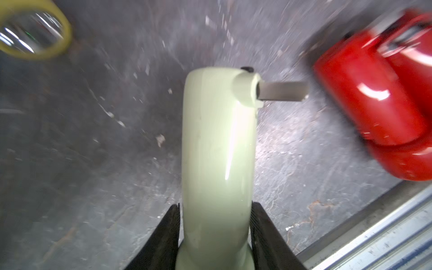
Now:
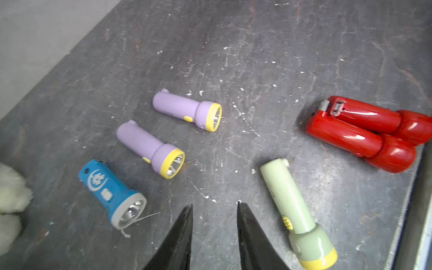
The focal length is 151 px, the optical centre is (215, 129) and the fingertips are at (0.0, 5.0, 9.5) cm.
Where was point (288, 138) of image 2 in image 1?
[279, 66]
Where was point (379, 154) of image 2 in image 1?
[401, 147]
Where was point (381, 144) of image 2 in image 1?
[418, 135]
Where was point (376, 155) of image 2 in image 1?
[393, 147]
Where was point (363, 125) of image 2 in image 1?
[418, 94]
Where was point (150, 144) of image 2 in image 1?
out of view
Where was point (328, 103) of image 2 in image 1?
[393, 22]
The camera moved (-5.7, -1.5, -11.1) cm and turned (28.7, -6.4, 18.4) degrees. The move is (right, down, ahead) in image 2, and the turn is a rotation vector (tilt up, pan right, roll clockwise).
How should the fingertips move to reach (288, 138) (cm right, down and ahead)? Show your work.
In image 1: (279, 66)
Lens distortion: small, but non-square pixels can throw off triangulation
Depth by eye: about 25.8 cm
Right of the camera: about 12.4 cm
Down from the camera: about 1.4 cm
From the fingertips = (right, down, depth) - fingertips = (12.4, 1.4, 25.8) - (0.0, 5.0, 9.5) = (12.4, -3.6, 16.3) cm
Between the fingers? no
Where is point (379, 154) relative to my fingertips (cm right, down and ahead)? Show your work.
In image 1: (401, 147)
Lens distortion: small
Without the rotation = (401, 147) rotated by (-28.7, 6.4, -18.4) degrees = (482, 157)
Parallax in x = 482 - 379 = 103 px
Pixels from centre = 482 - 215 = 267 px
Depth = (focal length * move right - pixels from centre * move ahead) / parallax = (151 * (-5.7) - 267 * (-11.1)) / 103 = (-860.7 - (-2963.7)) / 103 = 2103 / 103 = 20.4 cm
Right of the camera: about 22.1 cm
Down from the camera: about 3.2 cm
From the fingertips = (right, down, depth) - fingertips = (22.1, 3.2, 20.4) - (0.0, 5.0, 9.5) = (22.1, -1.8, 10.9) cm
Between the fingers? no
